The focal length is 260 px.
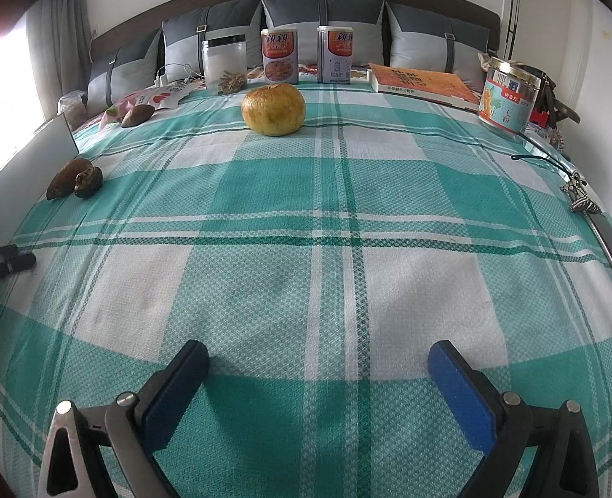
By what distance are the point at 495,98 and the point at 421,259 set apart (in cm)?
34.8

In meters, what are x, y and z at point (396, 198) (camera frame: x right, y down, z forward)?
(0.064, -0.036, 0.175)

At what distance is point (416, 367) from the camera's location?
0.323ft

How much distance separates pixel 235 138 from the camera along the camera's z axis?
0.251m

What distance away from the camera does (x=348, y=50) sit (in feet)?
1.188

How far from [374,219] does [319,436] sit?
4.99 inches

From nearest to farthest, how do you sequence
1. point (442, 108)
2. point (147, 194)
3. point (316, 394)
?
point (316, 394)
point (147, 194)
point (442, 108)

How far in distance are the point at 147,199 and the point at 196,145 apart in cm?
9.3

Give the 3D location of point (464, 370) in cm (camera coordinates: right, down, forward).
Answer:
(5.7, 4.3, 7.3)

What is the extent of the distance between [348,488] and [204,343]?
0.090 meters

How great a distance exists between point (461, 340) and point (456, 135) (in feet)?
0.889

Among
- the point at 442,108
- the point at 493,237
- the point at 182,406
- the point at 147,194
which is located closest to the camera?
the point at 182,406

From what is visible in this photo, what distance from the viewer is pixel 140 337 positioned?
0.364 ft

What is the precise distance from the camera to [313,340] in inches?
4.32

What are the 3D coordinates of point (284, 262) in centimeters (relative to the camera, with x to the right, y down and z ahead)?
(-1.2, 0.7, 14.0)

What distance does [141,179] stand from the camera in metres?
0.216

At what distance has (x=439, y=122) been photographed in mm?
289

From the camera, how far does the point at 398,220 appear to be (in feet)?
0.523

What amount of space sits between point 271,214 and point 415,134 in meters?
0.199

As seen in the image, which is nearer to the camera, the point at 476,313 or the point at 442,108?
the point at 476,313

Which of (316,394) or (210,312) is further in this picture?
(210,312)

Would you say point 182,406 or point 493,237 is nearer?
point 182,406

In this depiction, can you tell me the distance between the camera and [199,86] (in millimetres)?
476
